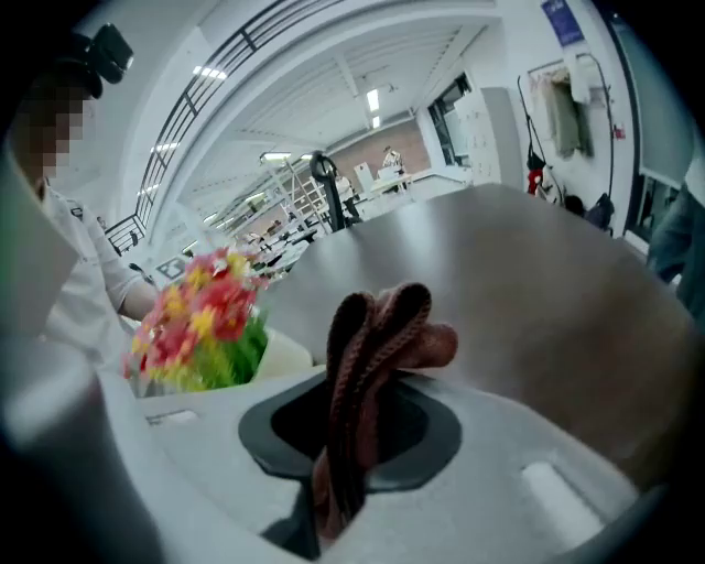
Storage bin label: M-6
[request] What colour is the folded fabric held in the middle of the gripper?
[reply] The folded fabric is a dark reddish brown.
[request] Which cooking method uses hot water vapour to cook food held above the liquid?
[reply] Steaming
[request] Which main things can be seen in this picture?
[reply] Folded fabric, flowers in a pot, a table, people, railings, ceiling lights, hanging clothes
[request] Which has the lower depth value, the cloth near (386, 331) or the surface at (444, 232)? Tell me briefly.
[reply] The cloth near (386, 331), it seems.
[request] Find the depth of the surface at (466, 359). Tell me briefly.
[reply] Estimated at 14.7 cm.
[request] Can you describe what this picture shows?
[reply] A fisheye view from a gripper shows a folded piece of fabric in front of a table, with a pot of flowers to the left and people in a large bright workspace beyond.
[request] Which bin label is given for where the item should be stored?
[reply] The item should go in the bin labelled M-6.
